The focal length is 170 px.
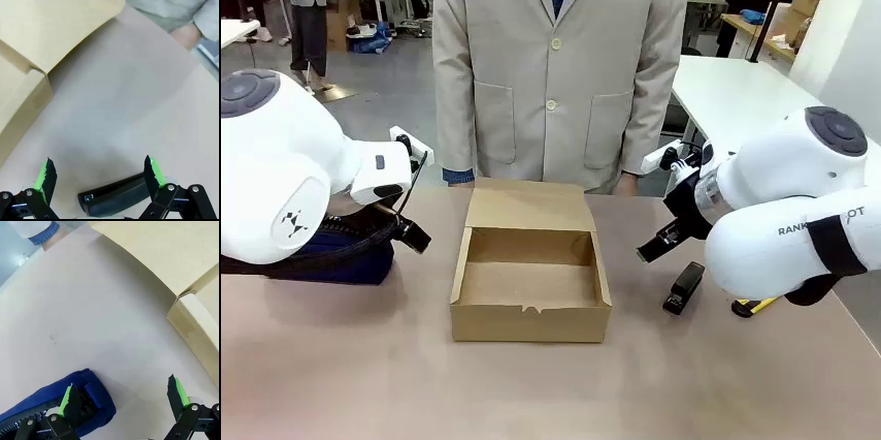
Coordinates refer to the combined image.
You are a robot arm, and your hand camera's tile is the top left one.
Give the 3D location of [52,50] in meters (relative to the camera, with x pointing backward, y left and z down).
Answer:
(-0.177, 0.065, -0.069)

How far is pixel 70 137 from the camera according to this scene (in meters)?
0.24

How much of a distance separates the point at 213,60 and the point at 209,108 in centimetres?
137.1

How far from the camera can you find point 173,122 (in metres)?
0.29

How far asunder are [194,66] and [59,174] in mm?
339

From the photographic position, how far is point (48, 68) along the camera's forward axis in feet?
0.56

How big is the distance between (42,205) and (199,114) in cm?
32.1

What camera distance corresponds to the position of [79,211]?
22.4cm

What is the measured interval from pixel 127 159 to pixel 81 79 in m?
0.15

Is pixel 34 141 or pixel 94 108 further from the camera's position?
pixel 94 108

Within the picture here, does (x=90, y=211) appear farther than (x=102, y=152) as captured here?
No

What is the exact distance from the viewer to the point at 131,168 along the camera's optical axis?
255 mm

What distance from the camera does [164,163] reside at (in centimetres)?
27.0

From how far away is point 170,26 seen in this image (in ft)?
1.30

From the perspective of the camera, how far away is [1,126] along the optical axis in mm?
145

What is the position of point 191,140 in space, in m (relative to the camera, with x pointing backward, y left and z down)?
(-0.290, -0.160, 0.058)

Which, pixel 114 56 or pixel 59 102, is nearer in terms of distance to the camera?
pixel 59 102

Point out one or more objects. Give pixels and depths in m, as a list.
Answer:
- black stapler (115, 198): 0.194 m
